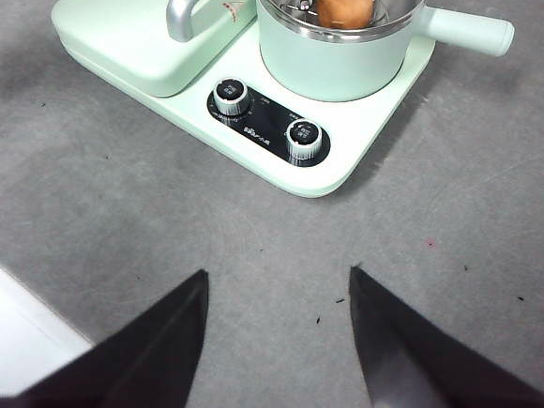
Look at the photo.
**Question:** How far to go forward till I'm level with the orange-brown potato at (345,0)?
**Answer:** 301 mm

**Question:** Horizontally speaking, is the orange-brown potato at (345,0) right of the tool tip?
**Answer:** yes

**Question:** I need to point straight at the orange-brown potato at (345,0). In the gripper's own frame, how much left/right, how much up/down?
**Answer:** right by 59 mm, up by 85 mm

